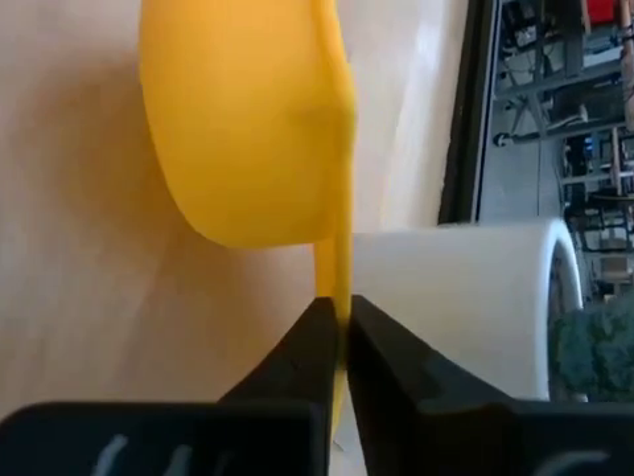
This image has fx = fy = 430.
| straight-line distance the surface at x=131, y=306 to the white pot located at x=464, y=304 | 94 millimetres |
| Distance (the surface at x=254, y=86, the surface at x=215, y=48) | 10 millimetres |
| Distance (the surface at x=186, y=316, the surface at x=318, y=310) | 32 millimetres |
